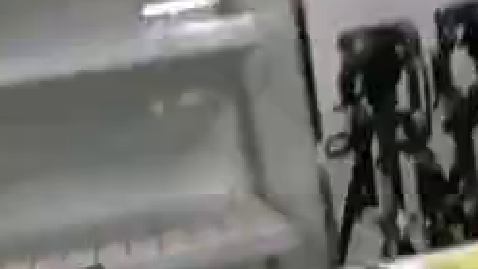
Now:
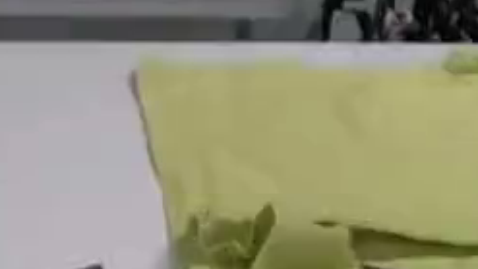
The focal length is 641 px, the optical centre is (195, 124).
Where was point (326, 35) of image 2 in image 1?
[343, 254]
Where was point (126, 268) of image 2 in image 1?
out of view
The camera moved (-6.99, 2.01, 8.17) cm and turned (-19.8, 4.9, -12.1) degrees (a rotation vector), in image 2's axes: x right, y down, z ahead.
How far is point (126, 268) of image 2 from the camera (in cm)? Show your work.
Match in image 1: out of view, so can't triangulate
Estimated depth ≈ 27.3 cm
